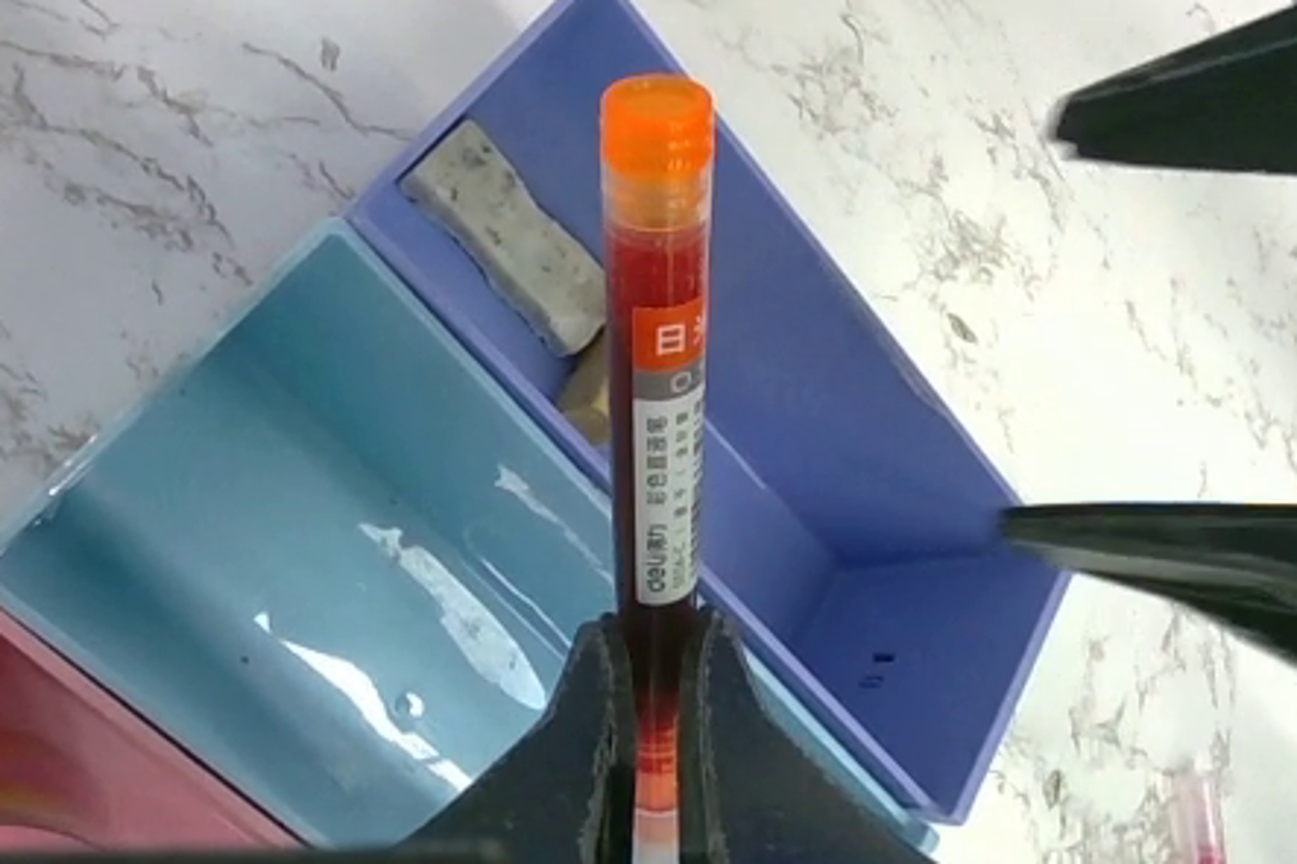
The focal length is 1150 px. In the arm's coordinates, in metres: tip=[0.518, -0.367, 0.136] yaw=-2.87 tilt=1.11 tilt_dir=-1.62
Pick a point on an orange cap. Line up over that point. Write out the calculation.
Orange cap: at (654, 118)
Where the gripper would land: (379, 657)
Error right in the image ~ -0.033 m, ignoring height (the point only appears right of the landing spot because of the viewpoint)
Error up in the image ~ 0.043 m
Image right, in the arm's axes = (cos(yaw), sin(yaw)) = (cos(-2.87), sin(-2.87)) = (-0.963, -0.268)
Image up, in the arm's axes = (-sin(yaw), cos(yaw)) = (0.268, -0.963)
Move = error right * image right + error up * image up = -0.033 * (-0.963, -0.268) + 0.043 * (0.268, -0.963) = (0.043, -0.033) m
Target = tip + move = (0.518, -0.367) + (0.043, -0.033) = (0.561, -0.400) m
Length of the move = sqrt(0.043**2 + (-0.033)**2) = 0.054 m
Lined up to begin with (within 0.02 m)? 0.054 >= 0.02, so no
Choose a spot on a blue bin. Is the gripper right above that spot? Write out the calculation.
Blue bin: at (856, 560)
Where the gripper would land: (379, 657)
Error right in the image ~ 0.130 m
Error up in the image ~ 0.027 m
Image right, in the arm's axes = (cos(yaw), sin(yaw)) = (cos(-2.87), sin(-2.87)) = (-0.963, -0.268)
Image up, in the arm's axes = (-sin(yaw), cos(yaw)) = (0.268, -0.963)
Move = error right * image right + error up * image up = 0.130 * (-0.963, -0.268) + 0.027 * (0.268, -0.963) = (-0.118, -0.061) m
Target = tip + move = (0.518, -0.367) + (-0.118, -0.061) = (0.400, -0.428) m
Length of the move = sqrt((-0.118)**2 + (-0.061)**2) = 0.133 m
Lined up (within 0.02 m)? 0.133 >= 0.02, so no
